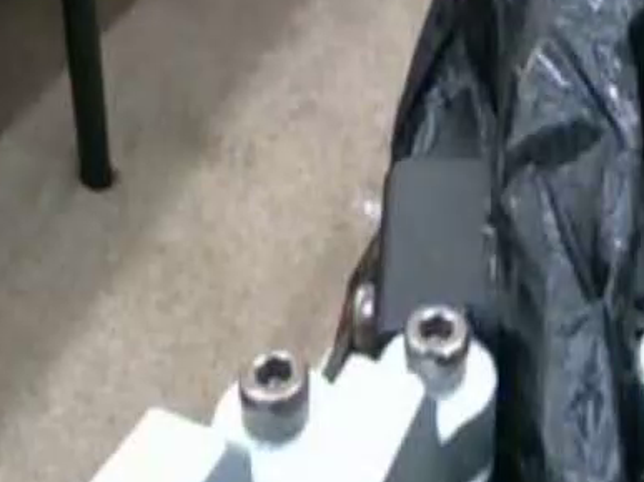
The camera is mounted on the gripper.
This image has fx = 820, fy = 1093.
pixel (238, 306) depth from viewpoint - 63.4 cm.
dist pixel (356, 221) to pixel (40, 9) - 37.3 cm.
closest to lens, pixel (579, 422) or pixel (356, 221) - Pixel (579, 422).
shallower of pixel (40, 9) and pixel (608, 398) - Pixel (608, 398).
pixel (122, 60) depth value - 79.8 cm.
